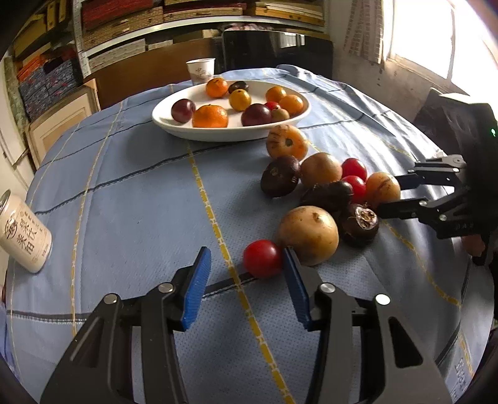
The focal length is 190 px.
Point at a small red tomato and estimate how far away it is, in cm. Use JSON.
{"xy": [262, 259], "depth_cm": 11.7}
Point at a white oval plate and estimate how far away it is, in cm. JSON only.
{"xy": [218, 134], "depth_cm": 20.2}
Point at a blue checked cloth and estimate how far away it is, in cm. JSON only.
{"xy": [131, 199], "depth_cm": 18.3}
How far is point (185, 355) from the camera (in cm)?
9.3
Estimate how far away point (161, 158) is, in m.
0.227
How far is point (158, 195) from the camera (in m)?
0.186
